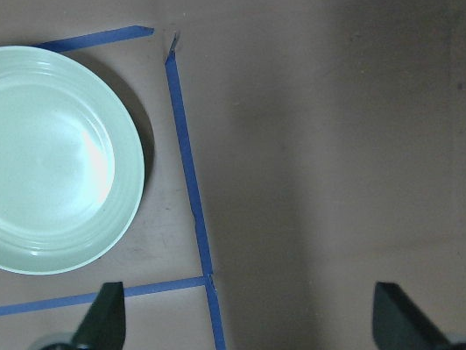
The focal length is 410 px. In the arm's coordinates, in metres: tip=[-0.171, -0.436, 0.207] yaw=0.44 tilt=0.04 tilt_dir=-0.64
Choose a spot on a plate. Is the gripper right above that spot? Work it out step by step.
Plate: pixel (30, 161)
Spot straight below the gripper: (217, 190)
Gap right in the image ≈ -0.168 m
Gap up in the image ≈ 0.031 m
Image right, in the arm's axes = (cos(yaw), sin(yaw)) = (cos(0.44), sin(0.44)) = (0.905, 0.426)
Image up, in the arm's axes = (-sin(yaw), cos(yaw)) = (-0.426, 0.905)
Move = gap right * image right + gap up * image up = -0.168 * (0.905, 0.426) + 0.031 * (-0.426, 0.905) = (-0.165, -0.044) m
New position = tip + move = (-0.171, -0.436) + (-0.165, -0.044) = (-0.336, -0.480) m
Length of the move = sqrt((-0.165)^2 + (-0.044)^2) = 0.171 m
Lined up (within 0.02 m)? 0.171 >= 0.02, so no
